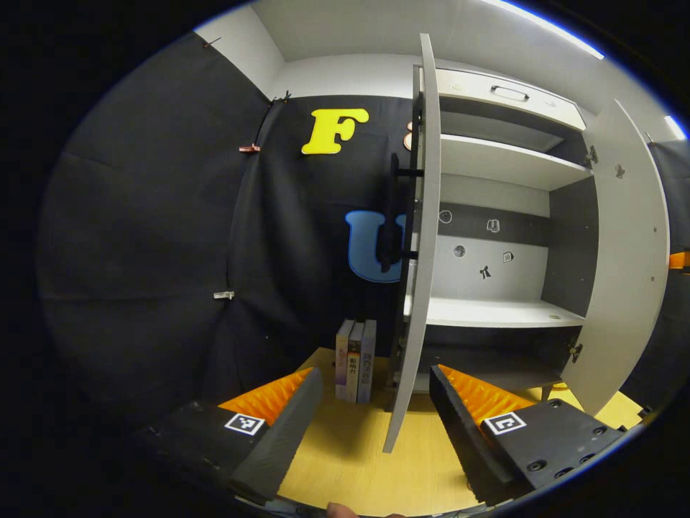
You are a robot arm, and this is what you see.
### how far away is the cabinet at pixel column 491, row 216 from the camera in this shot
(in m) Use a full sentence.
Looking through the camera, the cabinet at pixel column 491, row 216 is about 0.631 meters away.

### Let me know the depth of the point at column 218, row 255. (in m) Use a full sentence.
From where the picture was taken, the point at column 218, row 255 is about 0.833 meters away.

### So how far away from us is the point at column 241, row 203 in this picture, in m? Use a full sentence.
The point at column 241, row 203 is at a depth of 0.900 meters.

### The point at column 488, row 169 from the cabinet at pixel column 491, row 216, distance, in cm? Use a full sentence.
As the crow flies, the point at column 488, row 169 to the cabinet at pixel column 491, row 216 is 18.2 centimeters.

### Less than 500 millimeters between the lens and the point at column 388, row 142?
no

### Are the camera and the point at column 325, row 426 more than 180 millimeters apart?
yes

